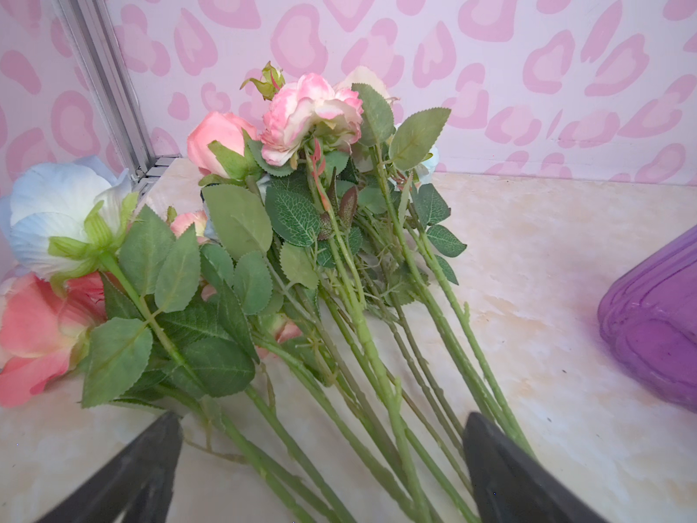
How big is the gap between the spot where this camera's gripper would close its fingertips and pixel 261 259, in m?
0.096

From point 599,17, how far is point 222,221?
1.559 ft

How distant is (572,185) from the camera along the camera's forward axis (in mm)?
438

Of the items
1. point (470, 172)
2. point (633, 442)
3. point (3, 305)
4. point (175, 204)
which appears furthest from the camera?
point (470, 172)

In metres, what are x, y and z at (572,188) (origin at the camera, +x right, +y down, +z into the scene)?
(0.305, -0.094, 0.433)

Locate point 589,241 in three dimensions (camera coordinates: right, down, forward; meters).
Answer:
(0.263, -0.021, 0.350)

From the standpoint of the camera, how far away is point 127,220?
18.8cm

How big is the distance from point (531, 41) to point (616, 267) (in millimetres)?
264

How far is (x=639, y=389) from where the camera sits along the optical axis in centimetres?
23.1

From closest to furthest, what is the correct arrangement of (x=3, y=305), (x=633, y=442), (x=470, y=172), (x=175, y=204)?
(x=3, y=305), (x=633, y=442), (x=175, y=204), (x=470, y=172)

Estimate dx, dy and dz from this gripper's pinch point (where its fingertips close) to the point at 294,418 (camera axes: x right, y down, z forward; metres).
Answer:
(-0.026, 0.045, 0.091)

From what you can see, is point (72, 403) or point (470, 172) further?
point (470, 172)

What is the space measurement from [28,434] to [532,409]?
319 millimetres

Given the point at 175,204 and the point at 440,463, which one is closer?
the point at 440,463

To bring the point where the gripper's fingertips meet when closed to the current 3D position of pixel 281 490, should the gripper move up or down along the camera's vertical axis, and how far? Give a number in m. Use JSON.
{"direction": "down", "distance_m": 0.061}

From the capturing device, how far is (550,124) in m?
0.441

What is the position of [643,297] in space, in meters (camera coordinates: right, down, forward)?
(0.207, 0.024, 0.228)

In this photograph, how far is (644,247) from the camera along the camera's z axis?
353 millimetres

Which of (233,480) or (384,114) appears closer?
(233,480)

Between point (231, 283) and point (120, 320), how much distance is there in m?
0.064

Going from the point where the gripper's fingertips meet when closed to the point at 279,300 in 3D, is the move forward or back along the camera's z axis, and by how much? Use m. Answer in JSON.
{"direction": "forward", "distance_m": 0.084}

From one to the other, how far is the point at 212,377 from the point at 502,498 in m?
0.149

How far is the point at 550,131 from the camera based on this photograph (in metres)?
0.447

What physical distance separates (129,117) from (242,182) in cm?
30.2

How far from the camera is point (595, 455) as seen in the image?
0.643 feet

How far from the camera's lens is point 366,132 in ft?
0.838

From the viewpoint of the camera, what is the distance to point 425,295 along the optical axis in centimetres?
21.2
